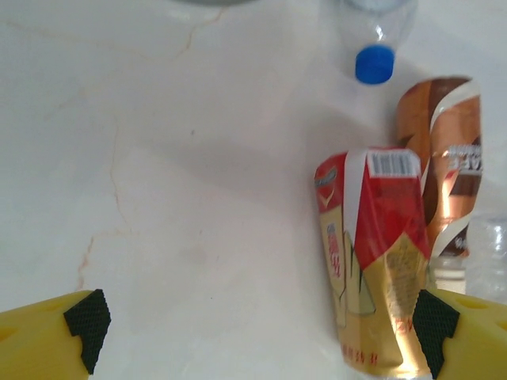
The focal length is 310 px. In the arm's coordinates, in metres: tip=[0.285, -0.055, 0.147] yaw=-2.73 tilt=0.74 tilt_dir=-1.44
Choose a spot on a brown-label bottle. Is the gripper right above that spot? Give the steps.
Brown-label bottle: at (447, 167)
Going straight down, the gripper lands at: (213, 285)
Gap right in the picture: about 0.165 m
Gap up in the picture: about 0.082 m
Picture right, in the arm's axes = (cos(yaw), sin(yaw)) = (cos(-2.73), sin(-2.73)) = (-0.916, -0.400)
Picture up, in the arm's axes = (-sin(yaw), cos(yaw)) = (0.400, -0.916)
Move = gap right * picture right + gap up * picture up = 0.165 * (-0.916, -0.400) + 0.082 * (0.400, -0.916) = (-0.118, -0.141) m
New position = tip + move = (0.285, -0.055) + (-0.118, -0.141) = (0.167, -0.196) m
Distance to move = sqrt((-0.118)^2 + (-0.141)^2) = 0.184 m
Lined up (within 0.02 m)? 0.184 >= 0.02, so no
